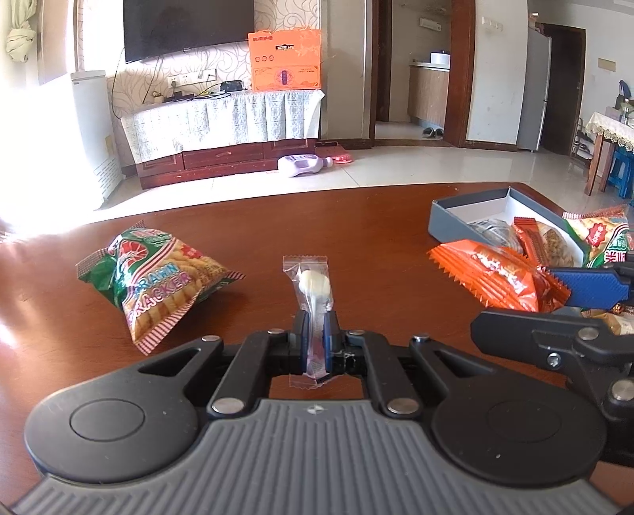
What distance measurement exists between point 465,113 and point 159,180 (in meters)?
2.641

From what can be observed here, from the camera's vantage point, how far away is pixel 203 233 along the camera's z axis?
0.346 metres

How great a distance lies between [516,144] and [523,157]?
241 mm

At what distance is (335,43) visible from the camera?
1.764 m

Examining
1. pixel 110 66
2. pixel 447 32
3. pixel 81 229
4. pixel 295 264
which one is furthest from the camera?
pixel 447 32

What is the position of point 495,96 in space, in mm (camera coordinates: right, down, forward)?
(1788, -1521, 2249)

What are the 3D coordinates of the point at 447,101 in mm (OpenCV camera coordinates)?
(1302, -1461, 2461)

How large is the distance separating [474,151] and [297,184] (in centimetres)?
191.5

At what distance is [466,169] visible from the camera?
1.957 meters

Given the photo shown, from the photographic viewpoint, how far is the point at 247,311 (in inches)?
9.53

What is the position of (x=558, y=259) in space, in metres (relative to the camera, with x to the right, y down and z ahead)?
(0.292, 0.013, 0.267)

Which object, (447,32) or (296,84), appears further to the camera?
(447,32)

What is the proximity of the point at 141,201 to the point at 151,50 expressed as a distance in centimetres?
107.8

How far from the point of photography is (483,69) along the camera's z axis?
6.793 feet

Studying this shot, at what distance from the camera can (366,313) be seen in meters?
0.241

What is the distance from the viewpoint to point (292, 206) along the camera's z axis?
39.9cm

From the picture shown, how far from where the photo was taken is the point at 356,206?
0.396 metres

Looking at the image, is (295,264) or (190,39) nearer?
(295,264)

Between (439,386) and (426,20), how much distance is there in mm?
4196

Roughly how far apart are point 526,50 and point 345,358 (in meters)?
3.595

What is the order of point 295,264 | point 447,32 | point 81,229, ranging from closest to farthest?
1. point 295,264
2. point 81,229
3. point 447,32

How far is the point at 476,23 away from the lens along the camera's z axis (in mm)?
1786

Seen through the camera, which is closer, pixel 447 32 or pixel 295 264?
pixel 295 264
